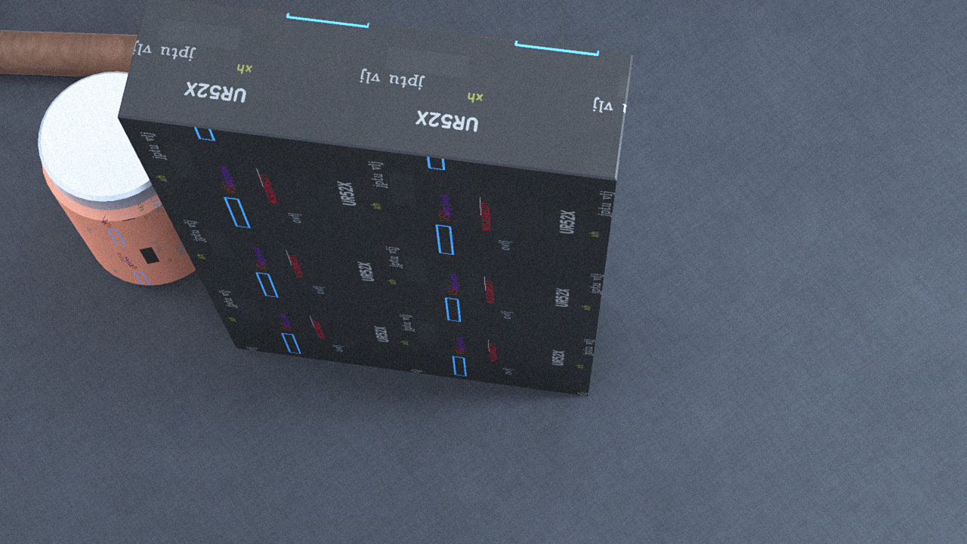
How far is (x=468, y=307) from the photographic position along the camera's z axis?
0.79 meters

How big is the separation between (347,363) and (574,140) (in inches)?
12.18

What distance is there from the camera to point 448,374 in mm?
900

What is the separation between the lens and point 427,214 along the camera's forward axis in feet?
2.27

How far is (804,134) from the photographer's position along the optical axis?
0.95 metres

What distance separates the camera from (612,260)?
3.043 ft

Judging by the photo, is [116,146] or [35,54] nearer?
[116,146]

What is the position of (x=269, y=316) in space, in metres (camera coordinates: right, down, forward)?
(-0.109, 0.023, 0.852)

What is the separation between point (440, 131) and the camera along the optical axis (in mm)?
638

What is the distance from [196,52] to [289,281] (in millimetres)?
170

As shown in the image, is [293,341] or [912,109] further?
[912,109]

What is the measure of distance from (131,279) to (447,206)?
0.979 feet

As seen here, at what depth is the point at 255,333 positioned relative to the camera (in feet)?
2.90

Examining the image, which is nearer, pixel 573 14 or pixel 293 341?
pixel 293 341

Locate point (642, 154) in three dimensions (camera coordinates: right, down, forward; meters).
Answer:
(0.090, -0.066, 0.950)

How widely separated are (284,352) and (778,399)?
0.875 ft

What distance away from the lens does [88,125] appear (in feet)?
2.73
